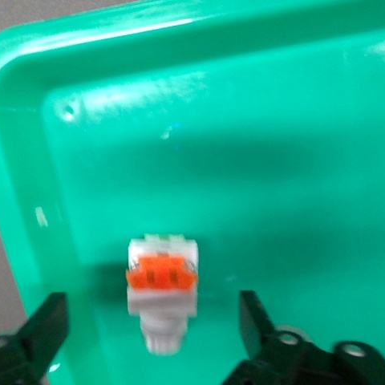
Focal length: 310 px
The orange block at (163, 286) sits 17 mm from the gripper's fingertips.
